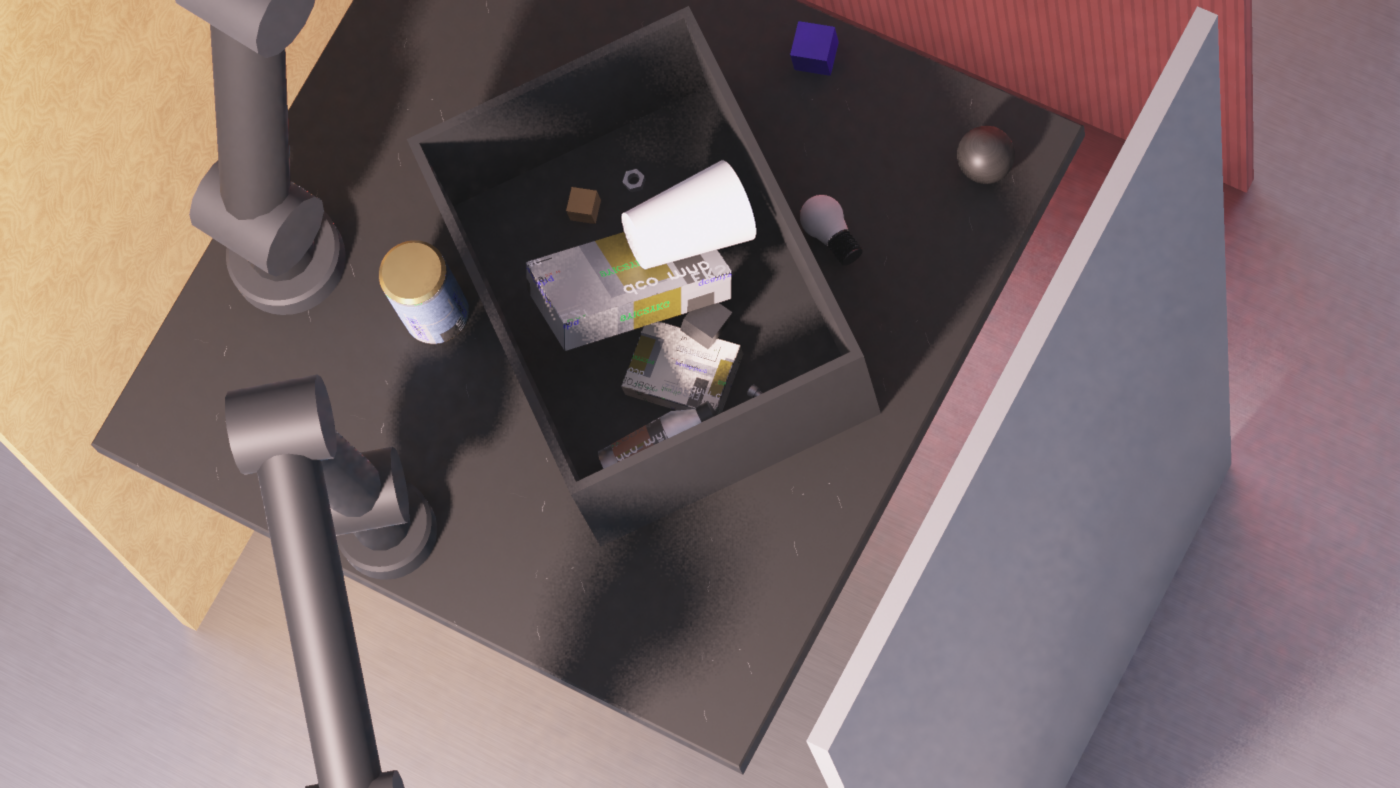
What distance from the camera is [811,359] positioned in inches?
148.97

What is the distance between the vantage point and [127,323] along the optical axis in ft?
13.81

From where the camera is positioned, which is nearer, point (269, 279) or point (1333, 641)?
point (269, 279)

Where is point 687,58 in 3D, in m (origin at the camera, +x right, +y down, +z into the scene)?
(-0.012, -0.329, 3.817)

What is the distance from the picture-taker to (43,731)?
4762mm

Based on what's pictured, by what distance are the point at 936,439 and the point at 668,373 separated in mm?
1008

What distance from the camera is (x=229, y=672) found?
15.595 feet

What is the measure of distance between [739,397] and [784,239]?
0.540ft

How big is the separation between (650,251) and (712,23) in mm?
337

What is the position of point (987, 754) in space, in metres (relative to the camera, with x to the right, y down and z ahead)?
(0.295, 0.370, 3.986)

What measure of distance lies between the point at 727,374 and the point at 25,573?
4.585 ft

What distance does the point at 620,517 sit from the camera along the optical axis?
3706 millimetres

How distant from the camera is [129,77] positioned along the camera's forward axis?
12.985 feet

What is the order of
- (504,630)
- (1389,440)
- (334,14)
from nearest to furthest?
(504,630) → (334,14) → (1389,440)

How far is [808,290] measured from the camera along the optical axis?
3.81m

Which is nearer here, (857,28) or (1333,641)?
(857,28)

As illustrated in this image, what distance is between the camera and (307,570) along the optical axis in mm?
3321
